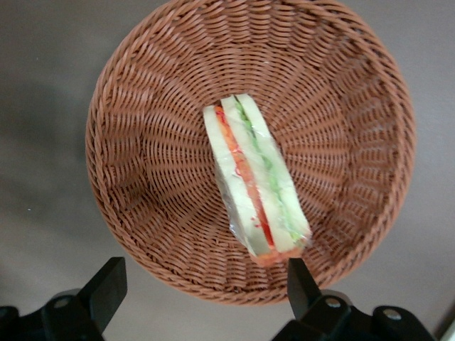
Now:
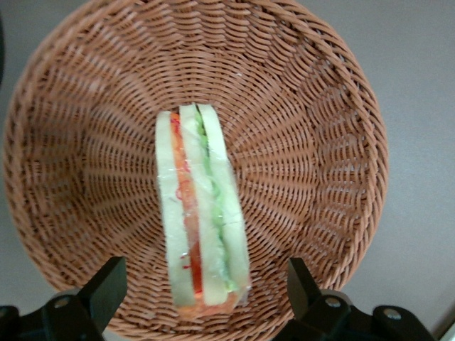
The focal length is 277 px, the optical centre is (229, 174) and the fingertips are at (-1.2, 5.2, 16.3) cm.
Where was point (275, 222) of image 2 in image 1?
[317, 187]
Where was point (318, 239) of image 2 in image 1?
[358, 196]
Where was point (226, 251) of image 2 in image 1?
[286, 209]
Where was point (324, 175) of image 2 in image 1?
[355, 139]
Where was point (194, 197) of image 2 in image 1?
[251, 172]
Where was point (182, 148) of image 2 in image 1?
[231, 134]
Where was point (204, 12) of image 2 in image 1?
[230, 14]
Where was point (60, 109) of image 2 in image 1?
[123, 119]
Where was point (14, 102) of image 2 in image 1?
[90, 120]
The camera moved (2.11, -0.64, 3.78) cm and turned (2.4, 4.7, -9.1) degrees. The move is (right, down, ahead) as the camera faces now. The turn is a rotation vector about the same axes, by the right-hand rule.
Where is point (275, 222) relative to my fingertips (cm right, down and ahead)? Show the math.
Match in image 1: (317, 187)
Lens distortion: small
With the camera's turn undone = (317, 187) rotated by (-2.4, -4.7, 9.1) degrees = (289, 210)
Disparity in x = 289 − 275 = 14 px
Pixels from centre = 289 − 229 = 60 px
Depth = (focal length × move right − pixels from centre × move ahead) ÷ disparity = (277 × 2.11 − 60 × 3.78) ÷ 14 = (584.47 − 226.8) ÷ 14 = 357.67 ÷ 14 = 25.5 cm
Right of the camera = (x − centre x) × depth ÷ focal length = (275 − 229) × 25.5 ÷ 277 = 4.2 cm
Down from the camera = (y − centre y) × depth ÷ focal length = (222 − 174) × 25.5 ÷ 277 = 4.4 cm
Offset = (right, down, depth) − fingertips = (4.2, 4.4, 25.5) − (-1.2, 5.2, 16.3) = (5.4, -0.8, 9.2) cm
Between the fingers? no
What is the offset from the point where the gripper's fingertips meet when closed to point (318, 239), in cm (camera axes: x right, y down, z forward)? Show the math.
Match in image 1: (358, 196)
Lens distortion: small, but there's too little parallax to triangulate reliably
Depth ≈ 24.4 cm
Right of the camera = (x − centre x) × depth ÷ focal length = (318 − 229) × 24.4 ÷ 277 = 7.8 cm
Down from the camera = (y − centre y) × depth ÷ focal length = (239 − 174) × 24.4 ÷ 277 = 5.7 cm
Offset = (right, down, depth) − fingertips = (7.8, 5.7, 24.4) − (-1.2, 5.2, 16.3) = (9.0, 0.5, 8.1) cm
Between the fingers? no
